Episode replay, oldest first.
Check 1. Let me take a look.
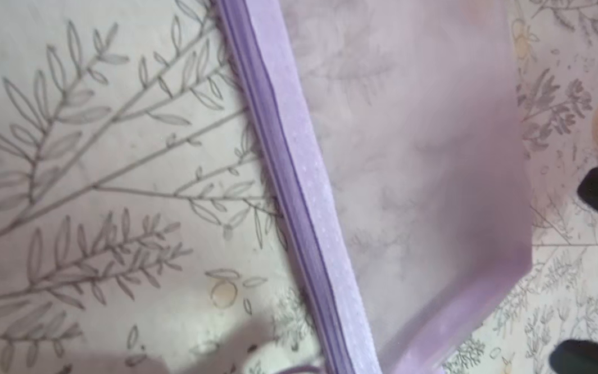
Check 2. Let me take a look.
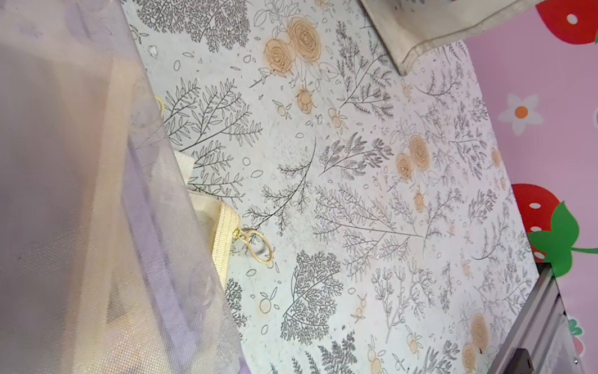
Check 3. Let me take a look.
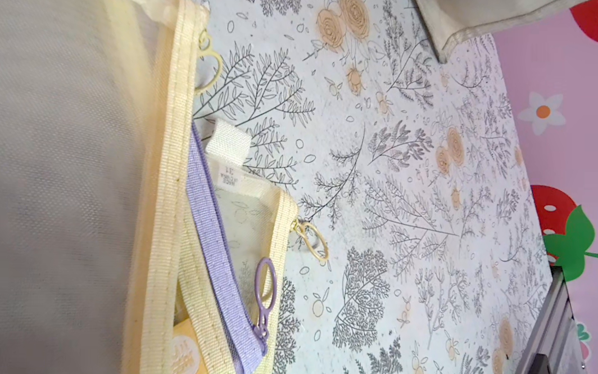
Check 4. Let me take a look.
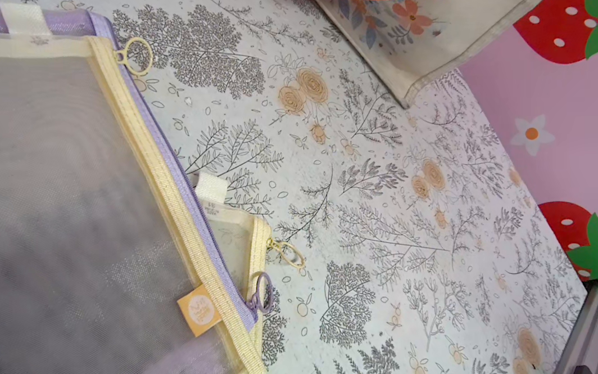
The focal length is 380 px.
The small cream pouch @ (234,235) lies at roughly 25.4 cm from the camera.
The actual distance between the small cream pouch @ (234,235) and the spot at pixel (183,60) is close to 13.6 cm.
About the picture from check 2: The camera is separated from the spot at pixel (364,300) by 31.3 cm.
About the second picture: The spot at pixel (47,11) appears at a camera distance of 18.8 cm.
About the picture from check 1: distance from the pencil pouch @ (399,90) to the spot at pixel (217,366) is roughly 9.9 cm
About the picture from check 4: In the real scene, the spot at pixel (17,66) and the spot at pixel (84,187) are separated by 7.9 cm, point to point.
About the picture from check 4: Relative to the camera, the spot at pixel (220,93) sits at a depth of 29.7 cm.
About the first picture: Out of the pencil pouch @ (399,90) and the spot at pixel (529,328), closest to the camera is the pencil pouch @ (399,90).
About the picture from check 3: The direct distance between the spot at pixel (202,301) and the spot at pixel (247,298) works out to 4.3 cm.
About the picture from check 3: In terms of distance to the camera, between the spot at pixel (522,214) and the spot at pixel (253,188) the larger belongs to the spot at pixel (522,214).
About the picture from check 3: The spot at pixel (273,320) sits 18.7 cm from the camera.
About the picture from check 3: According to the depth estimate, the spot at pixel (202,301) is 14.3 cm from the camera.
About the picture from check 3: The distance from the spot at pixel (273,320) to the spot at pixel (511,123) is 49.7 cm.
